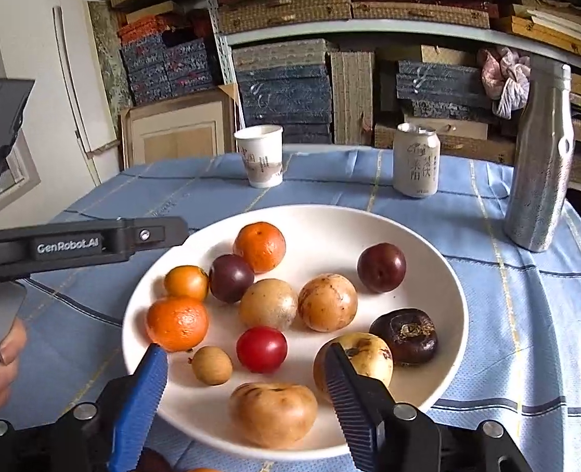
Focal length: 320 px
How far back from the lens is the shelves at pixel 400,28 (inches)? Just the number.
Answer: 37.2
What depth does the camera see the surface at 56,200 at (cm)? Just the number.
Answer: 115.6
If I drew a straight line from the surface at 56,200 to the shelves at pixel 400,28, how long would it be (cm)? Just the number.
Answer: 158.5
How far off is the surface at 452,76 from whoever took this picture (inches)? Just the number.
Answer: 39.1
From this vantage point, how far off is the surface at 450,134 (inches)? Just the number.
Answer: 42.8
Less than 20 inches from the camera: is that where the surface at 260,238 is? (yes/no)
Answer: yes
